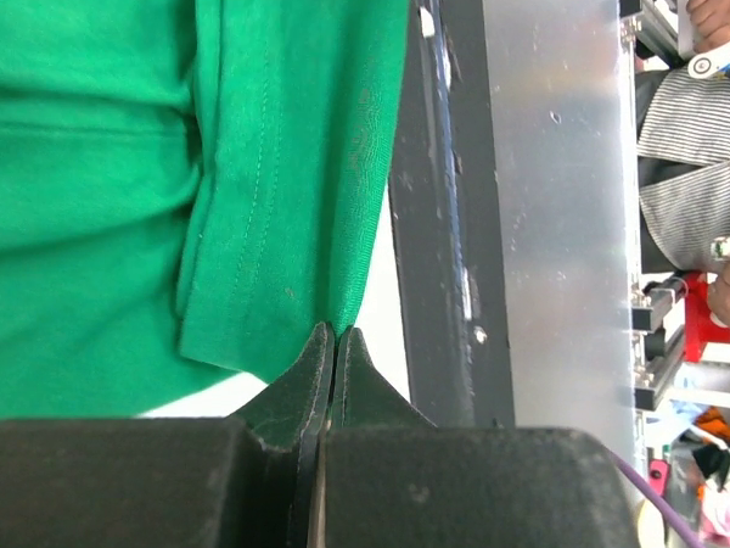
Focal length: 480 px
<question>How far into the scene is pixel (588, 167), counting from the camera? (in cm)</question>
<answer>approx. 52.6 cm</answer>
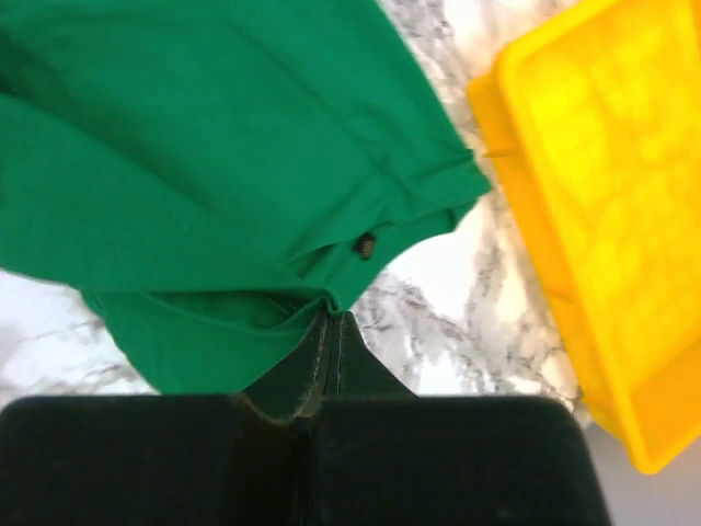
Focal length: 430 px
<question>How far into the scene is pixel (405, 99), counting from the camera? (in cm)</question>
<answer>approx. 28.1 cm</answer>
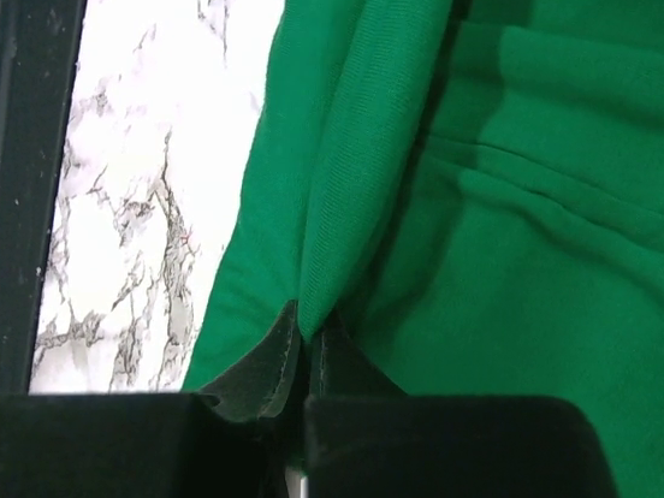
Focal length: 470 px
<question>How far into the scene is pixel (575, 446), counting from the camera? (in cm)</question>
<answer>approx. 3.2 cm</answer>
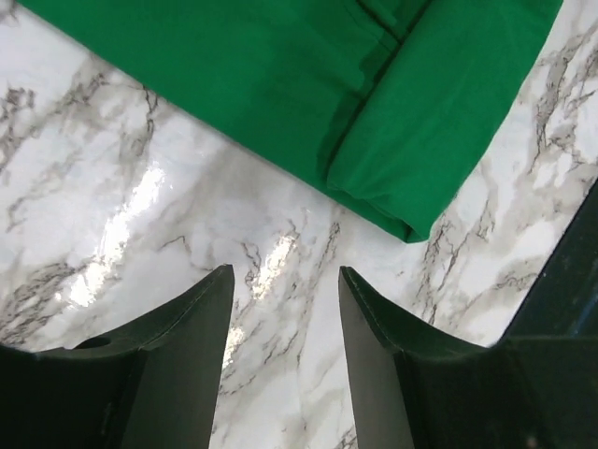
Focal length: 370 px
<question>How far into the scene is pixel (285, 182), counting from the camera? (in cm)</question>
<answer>approx. 22.4 cm</answer>
